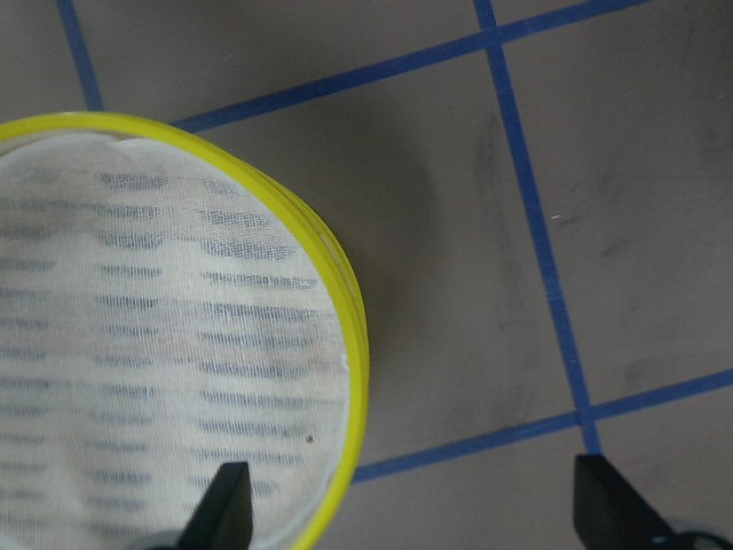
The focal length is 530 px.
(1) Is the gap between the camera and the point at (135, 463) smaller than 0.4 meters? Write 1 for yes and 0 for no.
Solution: 1
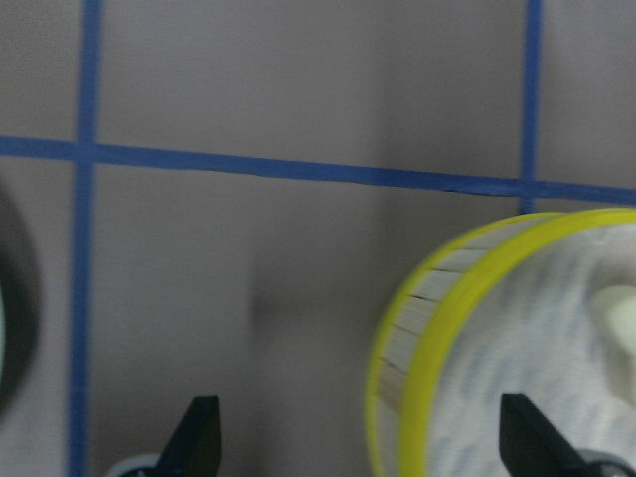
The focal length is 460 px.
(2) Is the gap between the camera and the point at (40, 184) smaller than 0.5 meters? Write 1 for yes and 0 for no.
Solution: 1
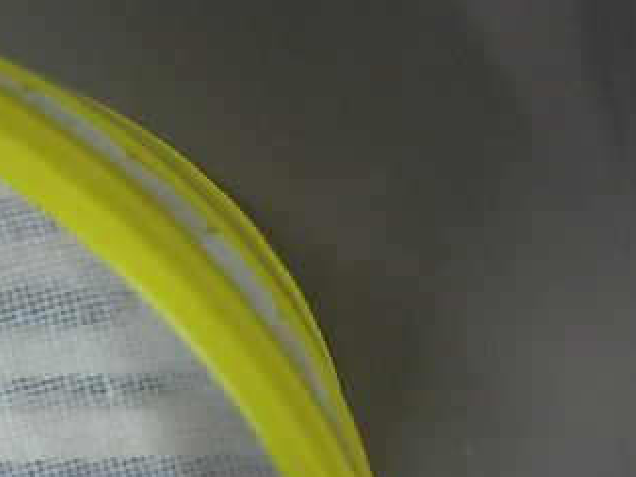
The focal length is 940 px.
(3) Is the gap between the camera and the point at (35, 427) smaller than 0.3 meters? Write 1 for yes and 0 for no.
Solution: 1
